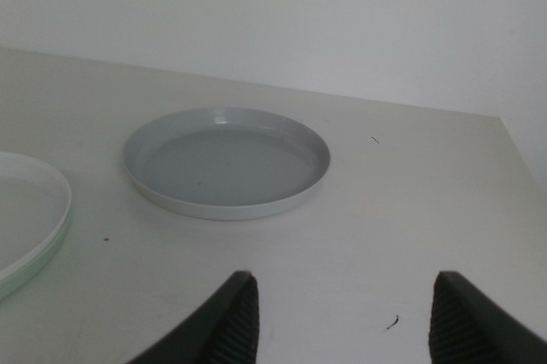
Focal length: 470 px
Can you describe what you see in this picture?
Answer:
A shallow round grey tray sits on a pale, slightly marked tabletop, with part of a whitish round dish at the left edge and two dark gripper fingers at the bottom.
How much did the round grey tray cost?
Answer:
I can't tell from the photo.
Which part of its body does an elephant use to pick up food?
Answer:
An elephant picks up food with its trunk.
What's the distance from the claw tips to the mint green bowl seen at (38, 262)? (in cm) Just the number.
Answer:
27.2
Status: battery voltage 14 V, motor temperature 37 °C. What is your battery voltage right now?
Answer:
My battery voltage is 14 V.
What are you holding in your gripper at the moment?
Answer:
Nothing, it's empty.
